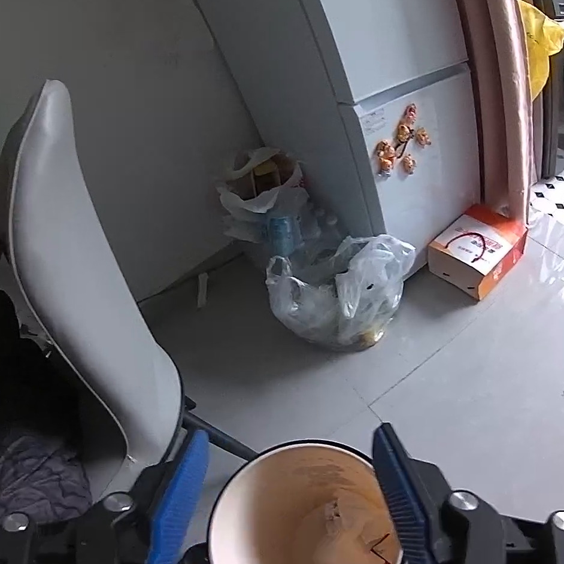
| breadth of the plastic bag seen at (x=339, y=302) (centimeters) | 33 |
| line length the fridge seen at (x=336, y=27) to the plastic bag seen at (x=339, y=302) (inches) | 24 |
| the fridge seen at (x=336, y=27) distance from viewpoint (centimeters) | 49 |
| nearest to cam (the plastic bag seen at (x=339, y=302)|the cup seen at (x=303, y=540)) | cup |
